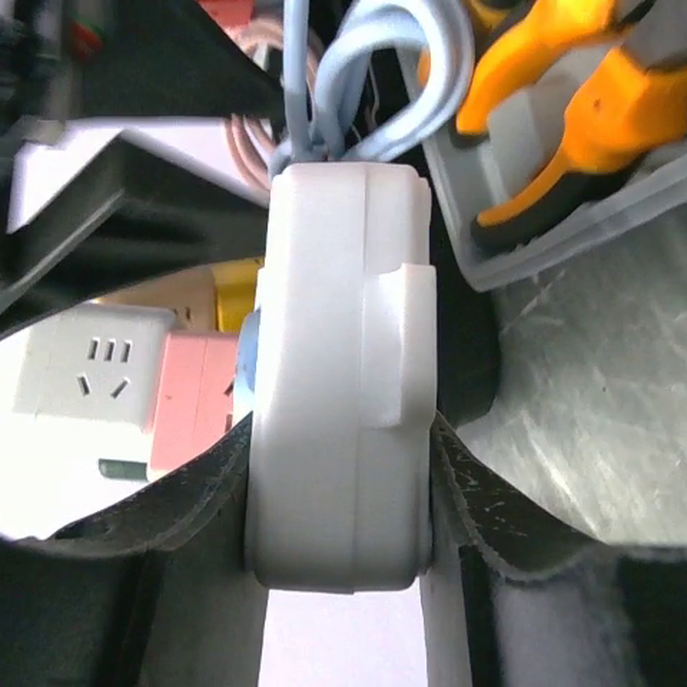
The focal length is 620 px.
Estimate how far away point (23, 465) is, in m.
0.594
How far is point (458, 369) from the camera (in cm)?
26.6
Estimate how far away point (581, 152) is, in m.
0.143
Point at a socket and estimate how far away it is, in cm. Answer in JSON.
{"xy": [95, 349], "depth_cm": 24.1}
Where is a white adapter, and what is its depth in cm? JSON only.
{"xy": [347, 332], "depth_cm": 10.7}
